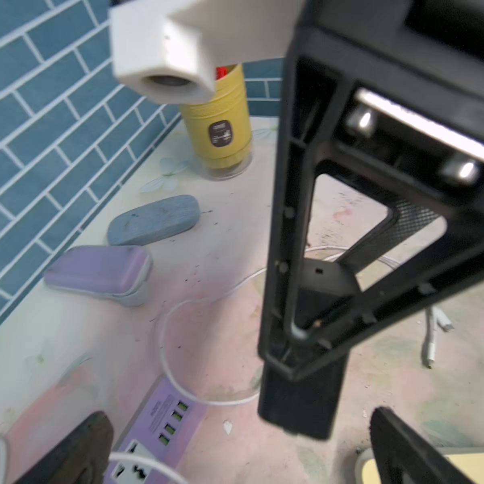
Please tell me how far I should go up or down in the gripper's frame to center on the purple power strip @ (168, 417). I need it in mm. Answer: down: 164 mm
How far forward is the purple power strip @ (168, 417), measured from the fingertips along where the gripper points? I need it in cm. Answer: 11.1 cm
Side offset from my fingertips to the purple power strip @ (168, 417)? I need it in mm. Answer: left: 70 mm
